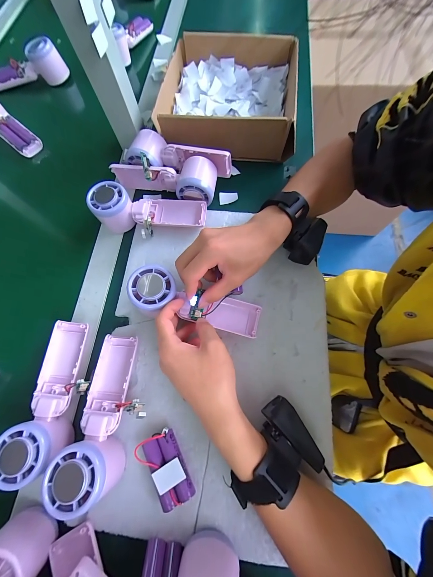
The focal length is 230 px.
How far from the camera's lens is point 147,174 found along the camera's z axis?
33.7cm

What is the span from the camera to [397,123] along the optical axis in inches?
10.20

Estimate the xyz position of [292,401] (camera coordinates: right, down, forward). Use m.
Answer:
(0.089, 0.134, 0.275)

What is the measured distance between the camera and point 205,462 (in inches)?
10.14

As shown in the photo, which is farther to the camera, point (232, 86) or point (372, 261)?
point (372, 261)

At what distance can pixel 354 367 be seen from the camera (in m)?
0.38

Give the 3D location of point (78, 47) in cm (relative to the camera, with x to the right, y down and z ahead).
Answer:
(-16.6, -29.0, 28.0)

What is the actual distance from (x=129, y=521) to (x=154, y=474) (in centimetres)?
5.9

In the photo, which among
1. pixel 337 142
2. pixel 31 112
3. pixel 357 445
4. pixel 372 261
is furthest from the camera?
pixel 372 261

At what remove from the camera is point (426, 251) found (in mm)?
255

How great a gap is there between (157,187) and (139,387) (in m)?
0.30

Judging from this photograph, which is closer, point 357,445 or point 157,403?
point 157,403

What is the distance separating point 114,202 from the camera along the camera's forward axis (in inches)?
12.68

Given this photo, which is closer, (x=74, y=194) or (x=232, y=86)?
(x=232, y=86)

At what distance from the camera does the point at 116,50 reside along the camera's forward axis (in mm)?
311

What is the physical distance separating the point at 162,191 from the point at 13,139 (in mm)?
306

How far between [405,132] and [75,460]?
473mm

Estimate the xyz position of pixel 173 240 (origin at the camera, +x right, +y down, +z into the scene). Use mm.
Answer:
(-64, -73, 350)

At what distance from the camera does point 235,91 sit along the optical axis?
1.435 ft

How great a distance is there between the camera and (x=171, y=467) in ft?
0.79

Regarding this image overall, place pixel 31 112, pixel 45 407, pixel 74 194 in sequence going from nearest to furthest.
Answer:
pixel 45 407
pixel 31 112
pixel 74 194

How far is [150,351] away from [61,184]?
2.077 feet

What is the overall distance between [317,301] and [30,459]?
36.2 cm
